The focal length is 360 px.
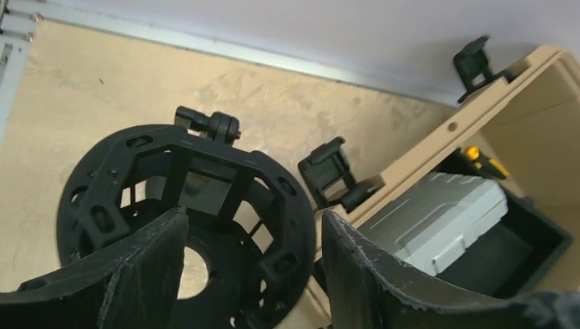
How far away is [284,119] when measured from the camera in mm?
508

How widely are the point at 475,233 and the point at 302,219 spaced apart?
0.30 m

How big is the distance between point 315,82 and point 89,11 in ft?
1.06

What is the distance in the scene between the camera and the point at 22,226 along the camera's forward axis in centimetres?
38.2

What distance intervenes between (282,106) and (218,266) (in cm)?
36.9

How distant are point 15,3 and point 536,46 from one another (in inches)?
26.72

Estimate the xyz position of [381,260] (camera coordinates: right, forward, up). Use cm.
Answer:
(2.3, 9.3, -2.4)

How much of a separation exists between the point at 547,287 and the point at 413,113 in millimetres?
291

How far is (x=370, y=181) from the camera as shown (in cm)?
34.7

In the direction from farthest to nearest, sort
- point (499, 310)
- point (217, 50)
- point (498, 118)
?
point (498, 118) > point (217, 50) > point (499, 310)

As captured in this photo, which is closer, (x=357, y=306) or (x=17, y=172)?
(x=357, y=306)

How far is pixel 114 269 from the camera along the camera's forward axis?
81 millimetres

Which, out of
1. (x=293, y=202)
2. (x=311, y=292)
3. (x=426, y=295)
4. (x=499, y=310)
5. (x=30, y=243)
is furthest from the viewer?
(x=30, y=243)

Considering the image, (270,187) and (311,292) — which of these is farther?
(311,292)

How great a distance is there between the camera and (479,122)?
387 mm

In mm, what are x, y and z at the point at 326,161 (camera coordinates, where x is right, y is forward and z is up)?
(36, 357, 3)

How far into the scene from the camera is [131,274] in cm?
8.4

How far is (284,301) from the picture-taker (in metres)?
0.15

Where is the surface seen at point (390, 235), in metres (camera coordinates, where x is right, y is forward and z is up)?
(0.107, 0.388, -0.075)

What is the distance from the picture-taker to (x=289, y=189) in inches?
6.26

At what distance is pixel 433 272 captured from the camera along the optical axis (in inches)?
14.28

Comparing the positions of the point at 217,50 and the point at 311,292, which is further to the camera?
the point at 217,50

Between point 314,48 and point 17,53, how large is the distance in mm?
389
